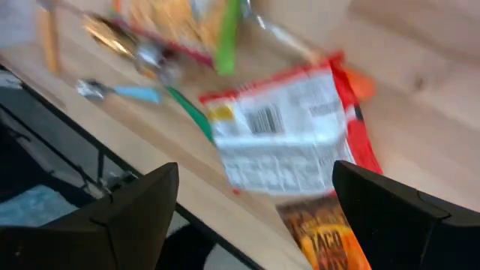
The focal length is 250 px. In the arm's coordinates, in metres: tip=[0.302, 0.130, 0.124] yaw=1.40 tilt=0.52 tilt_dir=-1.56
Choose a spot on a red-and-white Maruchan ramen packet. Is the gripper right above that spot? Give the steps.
Red-and-white Maruchan ramen packet: pixel (287, 124)
Going straight down, the gripper lands at: (312, 112)
Offset right in the picture ~ -0.017 m
Offset up in the picture ~ -0.011 m
Picture right, in the arm's axes = (cos(yaw), sin(yaw)) = (cos(1.40), sin(1.40)) = (0.170, 0.985)
Picture up, in the arm's axes = (-sin(yaw), cos(yaw)) = (-0.985, 0.170)
Move = offset right * picture right + offset up * picture up = -0.017 * (0.170, 0.985) + (-0.011) * (-0.985, 0.170) = (0.008, -0.019) m
Goal = tip + move = (0.302, 0.130) + (0.008, -0.019) = (0.310, 0.111) m
Length of the move = sqrt(0.008**2 + (-0.019)**2) = 0.021 m
Lined up (within 0.02 m)? 0.021 >= 0.02, so no
